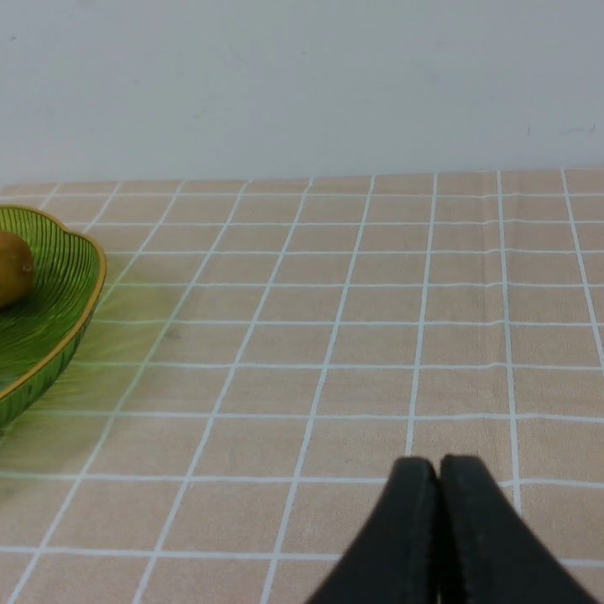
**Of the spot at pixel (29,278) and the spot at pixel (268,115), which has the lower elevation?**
The spot at pixel (29,278)

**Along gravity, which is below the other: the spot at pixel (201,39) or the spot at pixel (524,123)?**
The spot at pixel (524,123)

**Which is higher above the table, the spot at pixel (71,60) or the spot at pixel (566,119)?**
The spot at pixel (71,60)

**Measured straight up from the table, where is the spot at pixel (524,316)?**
0.0 centimeters

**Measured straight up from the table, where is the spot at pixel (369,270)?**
0.0 centimeters

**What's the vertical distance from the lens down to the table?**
25.1 centimeters

